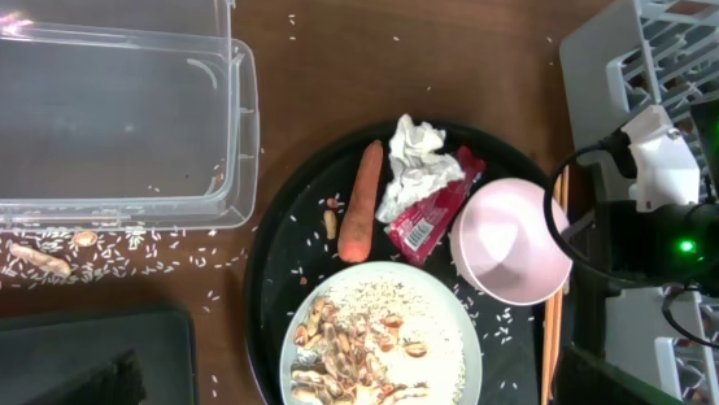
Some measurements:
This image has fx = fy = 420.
Align with the beige scrap at [49, 265]: left or right?
a: right b: left
b
how far away is the beige scrap at [49, 265] from the camera in this shot
a: 350 millimetres b: 504 millimetres
a
Which side of the fingers is the carrot at [356, 227] on, and how far over?
right by 3 millimetres
to reach the white tissue at [425, 169] do the jaws go right?
a: Yes b: No
a
Checking: how far is the white tissue at [425, 169] from my camera right now?
a: 128 millimetres b: 415 millimetres c: 230 millimetres d: 71 millimetres
b
What's the remaining forward stroke to the carrot at [356, 227]?
a: 149 millimetres b: 499 millimetres c: 273 millimetres d: 82 millimetres
c
410 millimetres forward along the gripper axis — would that still leave it short of the red wrapper at [419, 226]?
a: No b: Yes
a
